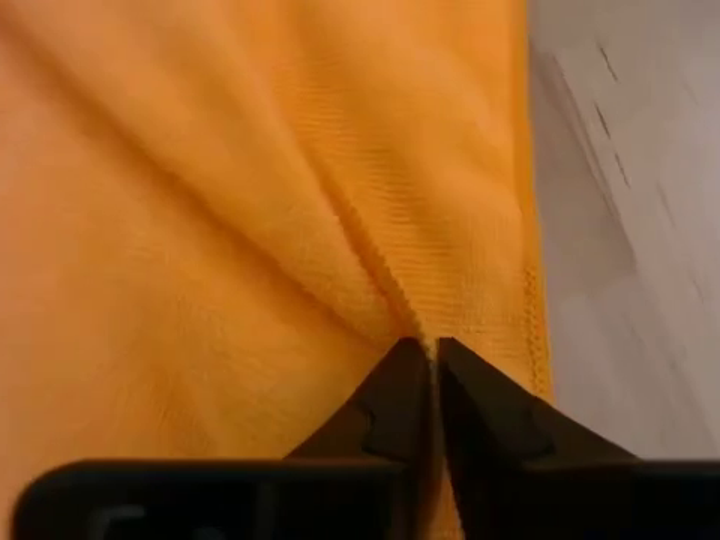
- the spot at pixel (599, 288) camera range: 12.5 centimetres
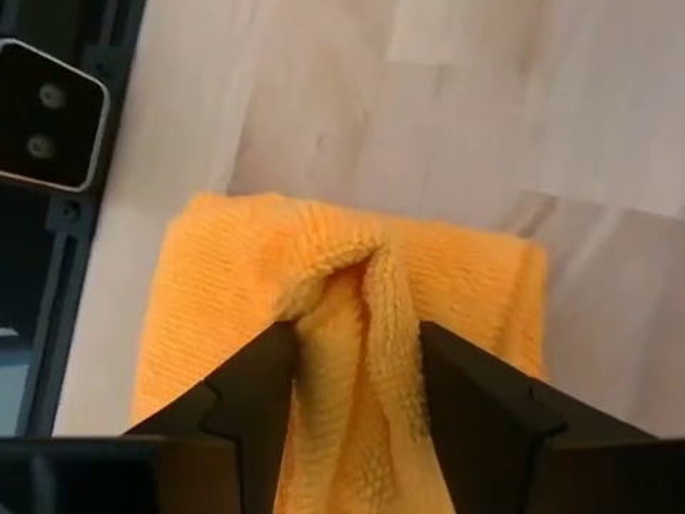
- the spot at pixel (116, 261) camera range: 17.8 centimetres
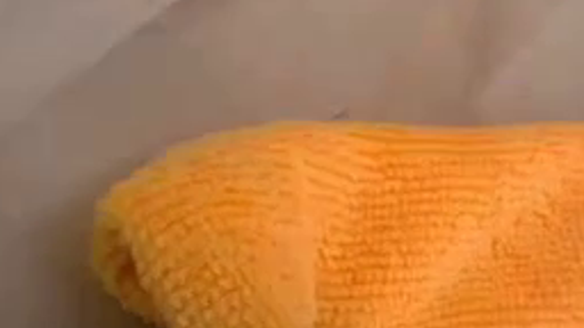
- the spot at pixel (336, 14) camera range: 12.4 centimetres
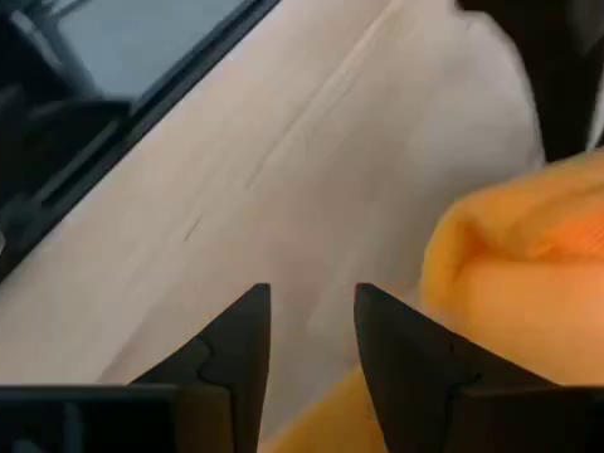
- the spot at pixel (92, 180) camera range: 16.1 centimetres
